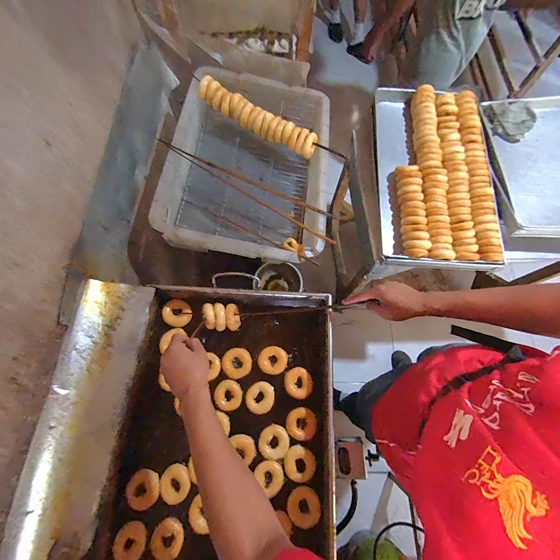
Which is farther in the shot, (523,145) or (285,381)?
(523,145)

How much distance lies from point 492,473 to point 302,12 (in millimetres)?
1170

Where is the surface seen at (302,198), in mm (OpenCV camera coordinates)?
(75, -277, 927)

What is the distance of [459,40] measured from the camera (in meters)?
1.116

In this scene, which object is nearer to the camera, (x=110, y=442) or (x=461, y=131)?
(x=110, y=442)

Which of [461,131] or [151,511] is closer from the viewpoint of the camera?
[151,511]

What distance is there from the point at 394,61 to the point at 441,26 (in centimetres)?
89.4

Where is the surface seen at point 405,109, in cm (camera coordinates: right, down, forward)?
(46.3, -62.9, 100.0)

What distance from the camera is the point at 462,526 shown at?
20.5 centimetres

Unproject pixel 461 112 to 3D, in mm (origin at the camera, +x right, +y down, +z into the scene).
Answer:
(634, -588, 950)

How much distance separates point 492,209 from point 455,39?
805 mm

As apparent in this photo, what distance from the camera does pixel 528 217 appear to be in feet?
2.735

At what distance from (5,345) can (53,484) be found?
29.0 cm

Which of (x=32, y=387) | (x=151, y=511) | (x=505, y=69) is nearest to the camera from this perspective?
(x=32, y=387)

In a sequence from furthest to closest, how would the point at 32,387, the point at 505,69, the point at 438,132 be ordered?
the point at 505,69, the point at 438,132, the point at 32,387

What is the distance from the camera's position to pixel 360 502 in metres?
1.192

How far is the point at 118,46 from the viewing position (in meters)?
0.752

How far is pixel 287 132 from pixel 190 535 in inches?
43.13

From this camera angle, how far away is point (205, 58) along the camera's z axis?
3.229ft

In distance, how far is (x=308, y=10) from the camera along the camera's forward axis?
84.1 centimetres

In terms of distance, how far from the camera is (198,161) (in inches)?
31.89

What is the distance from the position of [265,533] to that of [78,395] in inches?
18.73

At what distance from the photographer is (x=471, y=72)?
74.60 inches
